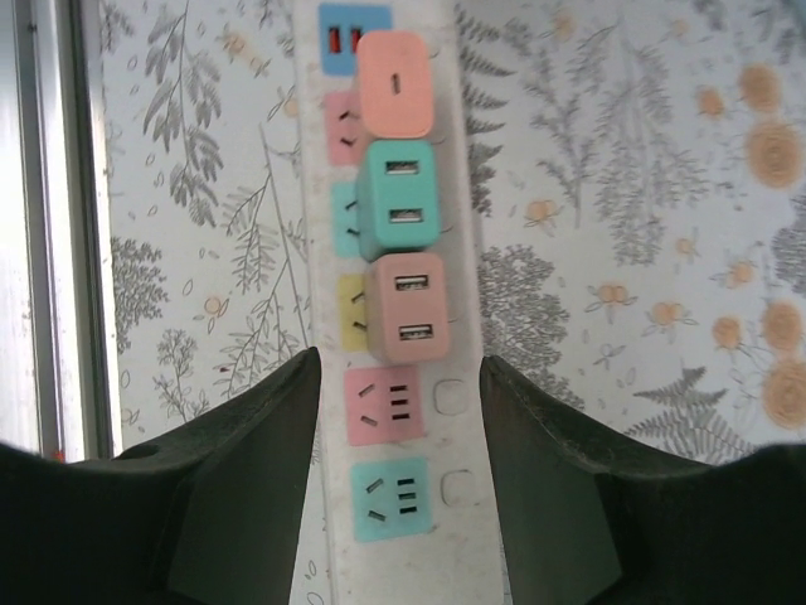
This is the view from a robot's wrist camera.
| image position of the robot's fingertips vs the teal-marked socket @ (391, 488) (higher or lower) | higher |
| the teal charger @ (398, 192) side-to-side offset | left 0.1 centimeters |
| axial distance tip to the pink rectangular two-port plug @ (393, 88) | 10.0 centimeters |
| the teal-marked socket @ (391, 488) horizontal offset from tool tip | left 0.5 centimeters |
